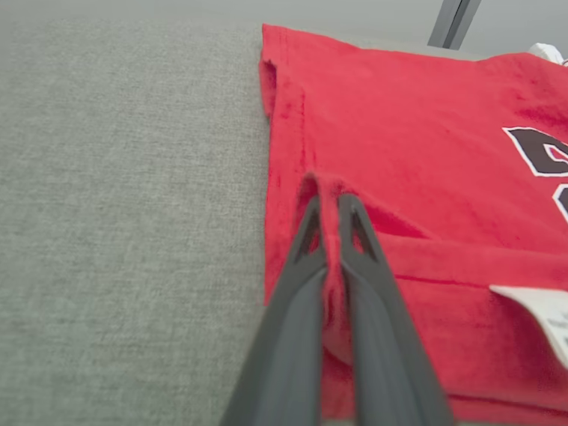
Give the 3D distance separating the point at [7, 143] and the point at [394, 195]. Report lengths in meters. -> 0.170 meters
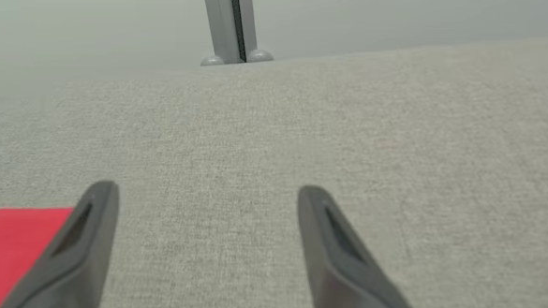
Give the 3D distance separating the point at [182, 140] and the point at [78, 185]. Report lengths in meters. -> 0.067 meters
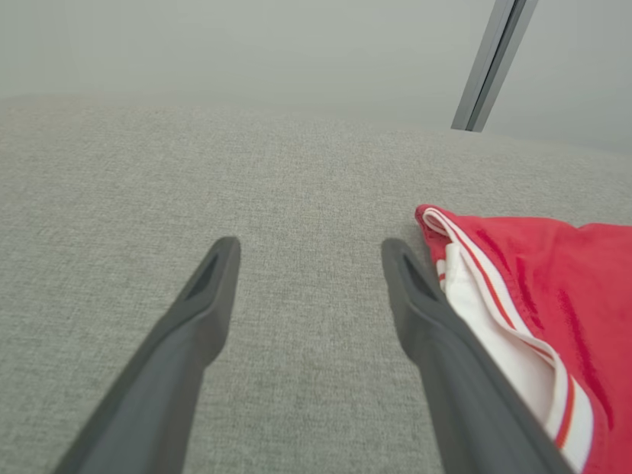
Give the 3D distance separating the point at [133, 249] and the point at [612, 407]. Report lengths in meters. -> 0.226 meters
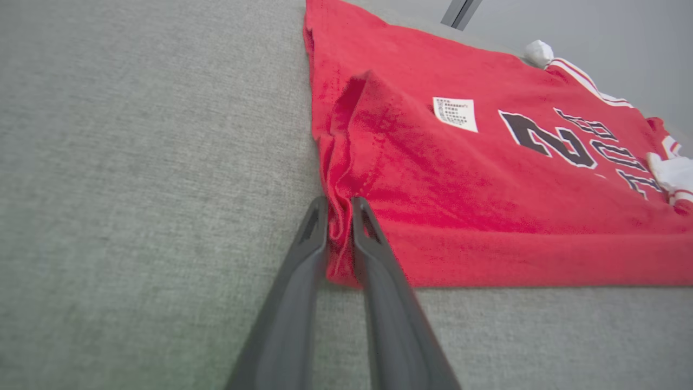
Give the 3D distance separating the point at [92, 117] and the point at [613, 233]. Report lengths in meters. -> 0.276 meters
